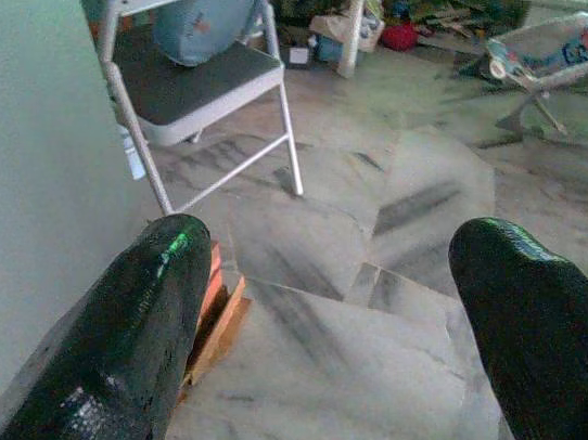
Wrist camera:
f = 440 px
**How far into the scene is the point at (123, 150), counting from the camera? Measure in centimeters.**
63.7

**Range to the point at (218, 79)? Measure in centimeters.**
89.8

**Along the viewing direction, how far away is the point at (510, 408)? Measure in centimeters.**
7.8

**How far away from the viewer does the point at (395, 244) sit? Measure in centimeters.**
113.4

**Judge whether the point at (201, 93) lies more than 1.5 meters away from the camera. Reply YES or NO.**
NO

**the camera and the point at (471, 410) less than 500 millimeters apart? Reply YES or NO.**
NO

